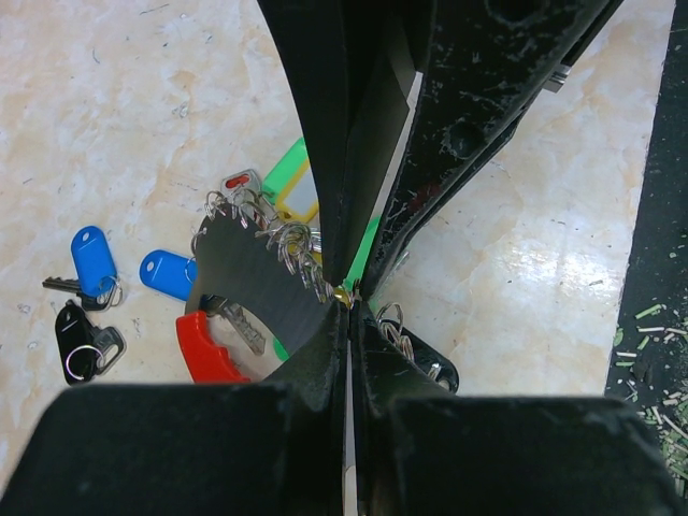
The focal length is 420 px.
Query: Would a small leftward step of the gripper, as seen by the wrist camera, shrink its side-to-side gap to the blue tag at column 94, row 262?
Result: Yes.
Query: If the camera had to dodge the key at column 56, row 284, which way should it dodge, right or left?
Result: Right.
